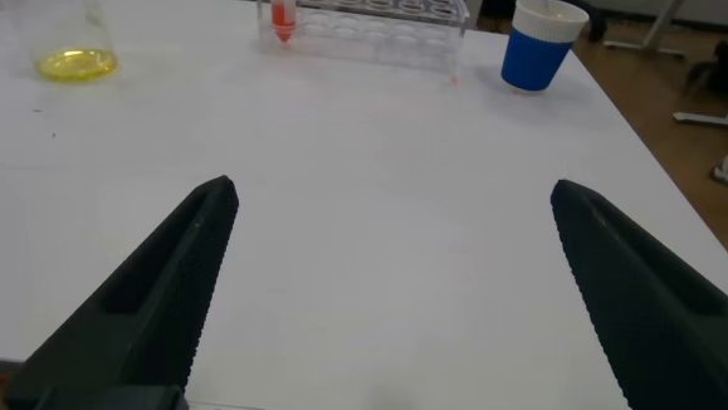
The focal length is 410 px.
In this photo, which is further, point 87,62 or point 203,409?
point 87,62

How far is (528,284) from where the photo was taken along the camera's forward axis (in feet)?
0.929

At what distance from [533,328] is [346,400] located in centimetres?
12.7

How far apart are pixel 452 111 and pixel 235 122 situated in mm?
226

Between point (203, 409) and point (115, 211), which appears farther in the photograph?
point (115, 211)

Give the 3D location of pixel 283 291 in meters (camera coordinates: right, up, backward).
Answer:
(-0.051, -0.055, -0.259)

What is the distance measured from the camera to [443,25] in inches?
19.43

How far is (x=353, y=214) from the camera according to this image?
0.315 metres

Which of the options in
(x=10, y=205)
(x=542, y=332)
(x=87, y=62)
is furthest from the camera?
(x=87, y=62)

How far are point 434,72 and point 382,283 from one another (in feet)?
1.088

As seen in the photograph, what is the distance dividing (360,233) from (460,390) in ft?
0.413

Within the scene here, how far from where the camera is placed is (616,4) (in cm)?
315.8

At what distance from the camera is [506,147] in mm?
404

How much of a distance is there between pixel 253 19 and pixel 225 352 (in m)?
0.490

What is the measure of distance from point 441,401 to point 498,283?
9.6cm

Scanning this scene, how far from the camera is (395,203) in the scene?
1.081 ft

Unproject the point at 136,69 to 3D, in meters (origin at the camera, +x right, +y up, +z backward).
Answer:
(-0.246, 0.146, -0.440)

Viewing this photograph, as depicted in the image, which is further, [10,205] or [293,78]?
[293,78]

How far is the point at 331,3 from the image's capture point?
485 mm

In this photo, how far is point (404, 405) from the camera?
216mm

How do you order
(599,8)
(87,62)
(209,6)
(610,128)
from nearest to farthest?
(87,62)
(610,128)
(209,6)
(599,8)

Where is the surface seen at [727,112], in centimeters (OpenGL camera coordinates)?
(197.7, 50.2, -220.2)

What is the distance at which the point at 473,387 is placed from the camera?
0.744 ft
